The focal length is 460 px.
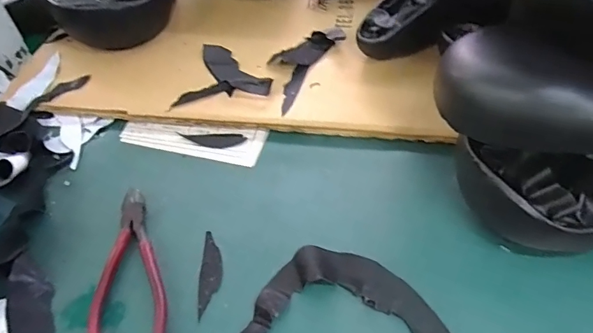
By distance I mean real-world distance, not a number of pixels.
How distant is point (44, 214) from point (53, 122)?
0.125m

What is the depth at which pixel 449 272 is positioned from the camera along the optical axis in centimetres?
36.9

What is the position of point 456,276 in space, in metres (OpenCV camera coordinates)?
(0.126, 0.087, 0.366)

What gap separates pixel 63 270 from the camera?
383 millimetres

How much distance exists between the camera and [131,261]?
0.377m

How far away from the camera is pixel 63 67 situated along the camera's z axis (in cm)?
52.7

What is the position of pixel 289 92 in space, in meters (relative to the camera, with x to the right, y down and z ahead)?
(-0.008, -0.080, 0.490)

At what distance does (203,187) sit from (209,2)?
0.319 m

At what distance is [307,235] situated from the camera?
0.389 m

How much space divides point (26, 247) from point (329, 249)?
0.258 metres

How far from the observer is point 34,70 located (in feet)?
1.728

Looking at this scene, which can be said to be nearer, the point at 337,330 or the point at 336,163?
the point at 337,330

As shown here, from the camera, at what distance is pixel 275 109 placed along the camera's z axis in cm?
47.6

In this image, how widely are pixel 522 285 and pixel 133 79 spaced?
43.5 cm

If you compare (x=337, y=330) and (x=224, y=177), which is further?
(x=224, y=177)

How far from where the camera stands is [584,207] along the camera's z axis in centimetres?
35.2

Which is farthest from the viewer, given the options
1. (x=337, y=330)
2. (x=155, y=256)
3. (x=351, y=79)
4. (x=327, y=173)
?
(x=351, y=79)

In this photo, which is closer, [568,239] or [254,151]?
[568,239]

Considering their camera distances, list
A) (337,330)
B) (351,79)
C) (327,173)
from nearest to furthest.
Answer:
(337,330), (327,173), (351,79)

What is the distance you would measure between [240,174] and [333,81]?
15.1 centimetres

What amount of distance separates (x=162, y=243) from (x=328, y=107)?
0.213m

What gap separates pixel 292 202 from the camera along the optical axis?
16.09 inches

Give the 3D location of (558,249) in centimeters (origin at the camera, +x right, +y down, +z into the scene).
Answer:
(21.3, 6.8, 38.1)
